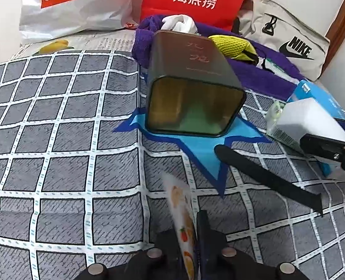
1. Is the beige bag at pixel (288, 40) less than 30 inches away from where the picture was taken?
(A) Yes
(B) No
A
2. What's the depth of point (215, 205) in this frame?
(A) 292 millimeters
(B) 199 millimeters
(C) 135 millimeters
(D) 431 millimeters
C
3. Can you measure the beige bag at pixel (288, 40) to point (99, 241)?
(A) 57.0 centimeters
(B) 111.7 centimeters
A
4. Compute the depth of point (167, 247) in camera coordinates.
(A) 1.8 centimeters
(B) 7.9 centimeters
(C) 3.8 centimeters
B
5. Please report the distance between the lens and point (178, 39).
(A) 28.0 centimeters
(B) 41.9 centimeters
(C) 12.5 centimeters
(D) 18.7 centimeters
D
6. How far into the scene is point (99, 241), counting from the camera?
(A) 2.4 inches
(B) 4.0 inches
B
